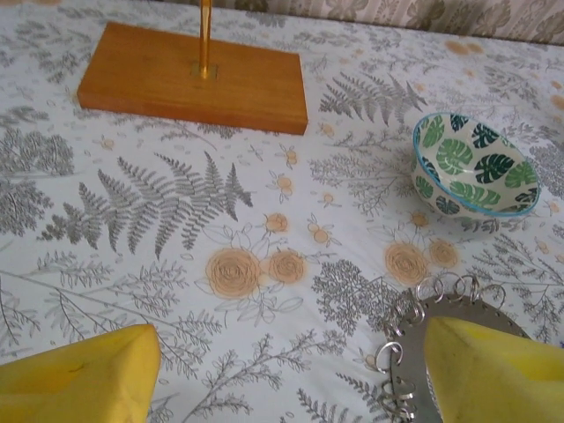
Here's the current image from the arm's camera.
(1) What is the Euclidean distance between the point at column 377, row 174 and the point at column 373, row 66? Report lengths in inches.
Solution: 7.8
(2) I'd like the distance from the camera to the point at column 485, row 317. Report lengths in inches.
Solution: 11.0
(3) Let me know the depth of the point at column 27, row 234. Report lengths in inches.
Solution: 9.4
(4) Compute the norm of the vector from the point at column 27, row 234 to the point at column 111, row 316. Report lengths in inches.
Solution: 3.4
